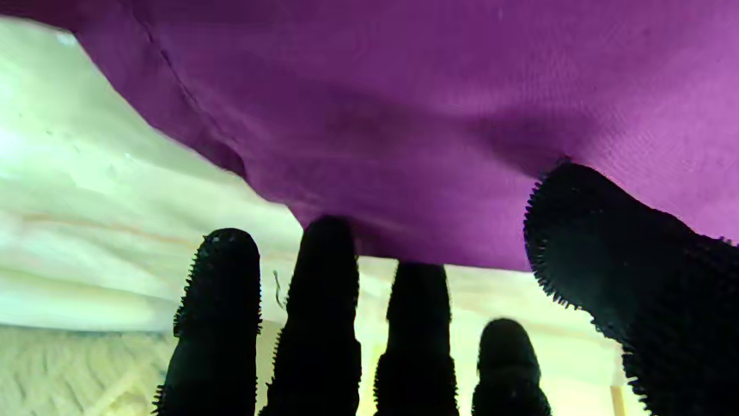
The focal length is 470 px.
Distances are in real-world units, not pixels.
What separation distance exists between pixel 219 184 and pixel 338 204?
4.3cm

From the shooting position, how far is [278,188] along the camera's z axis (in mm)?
129

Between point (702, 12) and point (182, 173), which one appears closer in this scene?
point (702, 12)

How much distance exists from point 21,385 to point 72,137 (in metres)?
0.336

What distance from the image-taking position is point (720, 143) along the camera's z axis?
0.082 meters

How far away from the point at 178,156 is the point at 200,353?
0.213 feet

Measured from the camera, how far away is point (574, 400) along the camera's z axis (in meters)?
0.412

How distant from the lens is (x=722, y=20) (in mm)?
60

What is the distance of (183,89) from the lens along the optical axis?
0.346ft

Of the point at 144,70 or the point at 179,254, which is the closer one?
the point at 144,70

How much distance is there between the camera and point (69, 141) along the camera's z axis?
14.1 centimetres

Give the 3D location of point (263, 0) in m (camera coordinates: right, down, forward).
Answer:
(-0.017, -0.033, 0.075)

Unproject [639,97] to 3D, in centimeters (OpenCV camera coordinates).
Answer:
(4.6, -1.9, 7.6)

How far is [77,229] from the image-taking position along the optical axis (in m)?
0.233

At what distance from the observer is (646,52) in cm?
6.8

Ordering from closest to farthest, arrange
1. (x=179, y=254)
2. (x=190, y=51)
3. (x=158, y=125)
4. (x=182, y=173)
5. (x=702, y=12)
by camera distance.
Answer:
(x=702, y=12) < (x=190, y=51) < (x=158, y=125) < (x=182, y=173) < (x=179, y=254)

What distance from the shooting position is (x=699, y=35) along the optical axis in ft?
0.206

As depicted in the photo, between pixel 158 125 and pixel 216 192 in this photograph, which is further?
pixel 216 192

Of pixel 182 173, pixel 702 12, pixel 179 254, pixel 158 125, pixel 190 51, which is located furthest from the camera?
pixel 179 254

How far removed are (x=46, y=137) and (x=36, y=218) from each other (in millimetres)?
112

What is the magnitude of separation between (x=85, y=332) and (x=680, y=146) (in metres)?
0.447

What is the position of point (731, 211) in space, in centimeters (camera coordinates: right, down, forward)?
(7.9, 0.1, 9.7)
